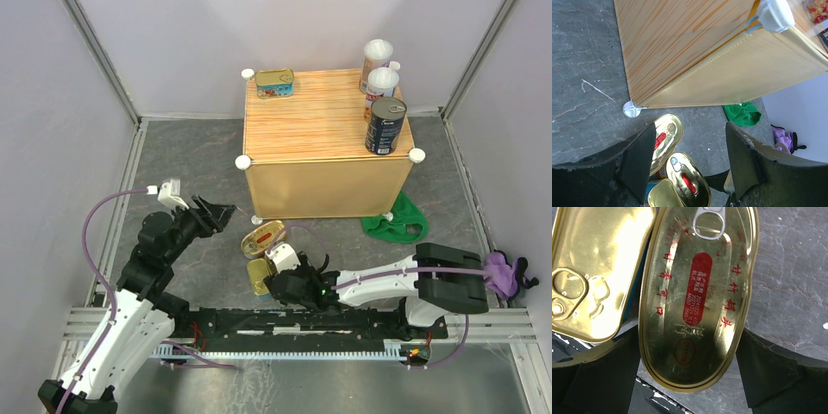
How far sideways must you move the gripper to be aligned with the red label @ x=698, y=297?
8 millimetres right.
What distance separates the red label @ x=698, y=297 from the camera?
About 117 millimetres.
